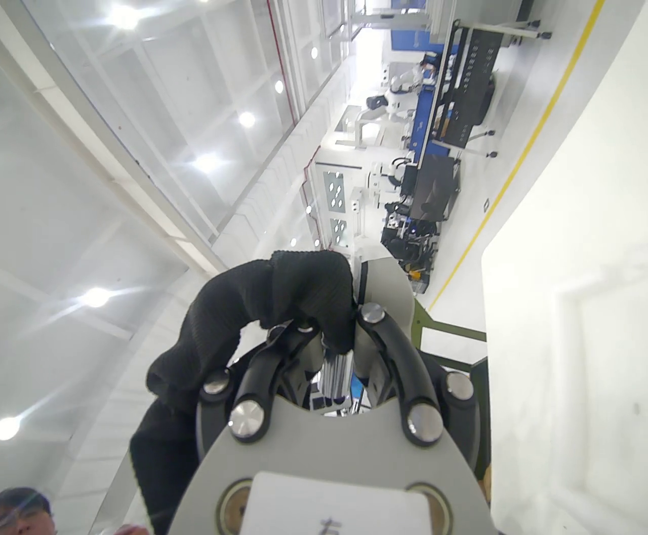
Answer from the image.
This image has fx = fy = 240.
white label (x, y): x=333, y=506
